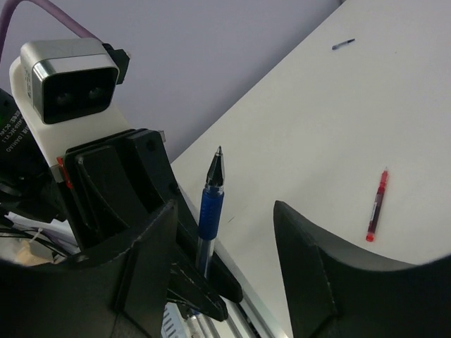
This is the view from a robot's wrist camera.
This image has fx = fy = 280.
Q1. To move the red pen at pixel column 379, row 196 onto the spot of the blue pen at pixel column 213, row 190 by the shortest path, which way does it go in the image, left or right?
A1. left

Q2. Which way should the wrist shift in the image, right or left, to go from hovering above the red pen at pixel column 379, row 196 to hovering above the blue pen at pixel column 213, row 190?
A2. left

